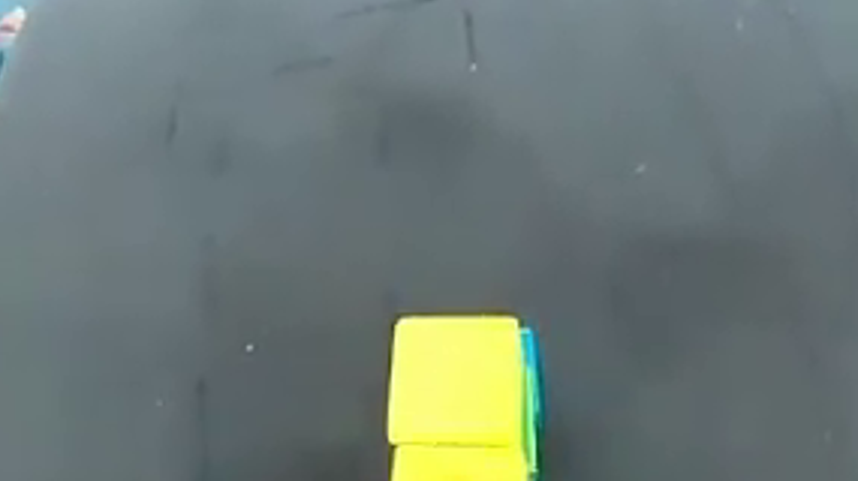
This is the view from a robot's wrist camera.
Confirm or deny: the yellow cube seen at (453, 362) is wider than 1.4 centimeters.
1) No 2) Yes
2
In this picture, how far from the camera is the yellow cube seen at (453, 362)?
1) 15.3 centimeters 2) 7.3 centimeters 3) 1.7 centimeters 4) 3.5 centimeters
1
